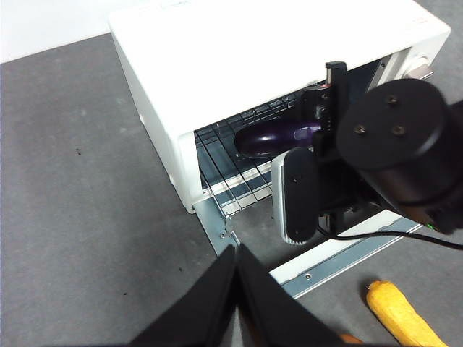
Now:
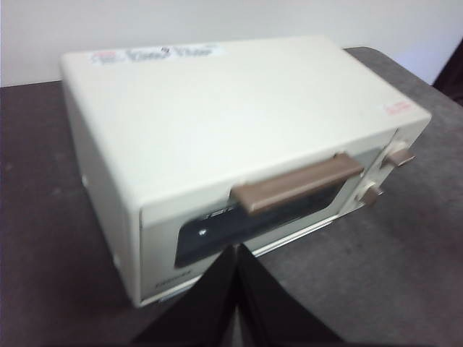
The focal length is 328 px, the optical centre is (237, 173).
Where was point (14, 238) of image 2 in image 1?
[97, 168]
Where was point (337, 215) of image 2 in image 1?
hidden
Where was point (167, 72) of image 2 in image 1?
[193, 18]
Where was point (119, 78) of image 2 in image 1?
[154, 30]
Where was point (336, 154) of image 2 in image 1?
hidden
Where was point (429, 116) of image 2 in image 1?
[448, 29]
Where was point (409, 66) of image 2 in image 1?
out of view
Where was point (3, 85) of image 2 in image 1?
[66, 42]
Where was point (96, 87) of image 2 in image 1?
[137, 40]
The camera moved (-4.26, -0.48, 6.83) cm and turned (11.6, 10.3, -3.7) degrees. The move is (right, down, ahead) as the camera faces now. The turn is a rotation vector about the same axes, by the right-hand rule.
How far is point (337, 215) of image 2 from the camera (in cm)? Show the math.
Same point in image 1: hidden, so can't triangulate
Depth by eye ≈ 48.7 cm
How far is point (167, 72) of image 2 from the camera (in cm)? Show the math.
Same point in image 1: (193, 18)
Lens distortion: small
Corrected for the turn = (193, 18) rotated by (-11.6, -10.3, 3.7) degrees = (144, 85)
Parallax in x = 144 − 167 = -23 px
Pixels from centre = 144 − 237 = -93 px
Depth = (focal length × move right − pixels from centre × move ahead) ÷ parallax = (328 × (-4.26) − (-93) × 6.83) ÷ (-23) = (-1397.28 − (-635.19)) ÷ (-23) = -762.09 ÷ (-23) = 33.1 cm
